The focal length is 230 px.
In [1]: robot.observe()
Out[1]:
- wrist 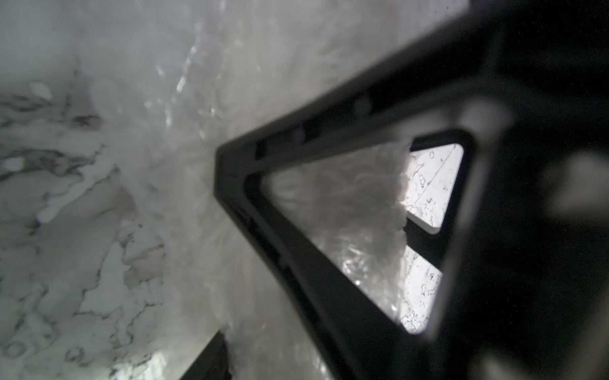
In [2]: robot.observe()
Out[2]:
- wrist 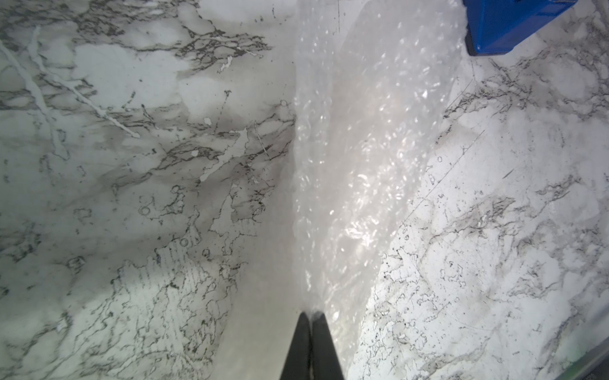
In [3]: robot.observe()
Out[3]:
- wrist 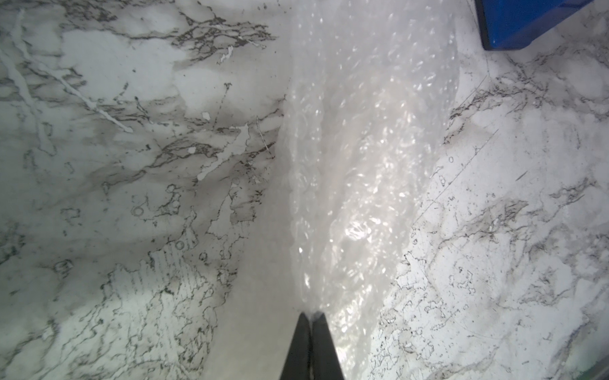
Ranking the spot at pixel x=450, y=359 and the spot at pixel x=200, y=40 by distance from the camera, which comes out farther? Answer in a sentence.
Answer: The spot at pixel x=450, y=359 lies farther out.
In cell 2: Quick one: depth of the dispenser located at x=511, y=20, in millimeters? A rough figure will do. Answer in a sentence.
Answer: That's 212 millimeters.
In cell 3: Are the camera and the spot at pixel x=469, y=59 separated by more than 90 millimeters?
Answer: yes
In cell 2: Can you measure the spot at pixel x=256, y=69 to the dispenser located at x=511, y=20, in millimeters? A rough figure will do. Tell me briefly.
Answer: Around 240 millimeters.
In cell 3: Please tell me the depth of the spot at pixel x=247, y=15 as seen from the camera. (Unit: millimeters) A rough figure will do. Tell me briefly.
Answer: About 159 millimeters.
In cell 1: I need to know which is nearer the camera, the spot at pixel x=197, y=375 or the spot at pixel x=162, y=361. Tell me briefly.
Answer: the spot at pixel x=197, y=375
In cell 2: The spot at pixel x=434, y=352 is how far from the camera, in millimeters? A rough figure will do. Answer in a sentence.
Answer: I'd say 211 millimeters.
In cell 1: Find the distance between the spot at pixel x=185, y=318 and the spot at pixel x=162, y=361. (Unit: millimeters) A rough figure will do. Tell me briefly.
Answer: Close to 17 millimeters.
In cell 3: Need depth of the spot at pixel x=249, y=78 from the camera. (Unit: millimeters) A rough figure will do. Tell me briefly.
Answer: Roughly 158 millimeters from the viewpoint.
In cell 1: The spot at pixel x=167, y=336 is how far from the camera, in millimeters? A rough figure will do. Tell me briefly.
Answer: Somewhere near 94 millimeters.
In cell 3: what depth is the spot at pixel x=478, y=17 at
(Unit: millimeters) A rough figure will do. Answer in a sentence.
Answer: It's roughly 227 millimeters from the lens.
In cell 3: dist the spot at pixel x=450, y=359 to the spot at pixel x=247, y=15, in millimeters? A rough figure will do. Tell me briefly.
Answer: Just about 315 millimeters.
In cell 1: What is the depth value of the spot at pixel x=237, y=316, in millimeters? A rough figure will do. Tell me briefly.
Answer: Roughly 101 millimeters.
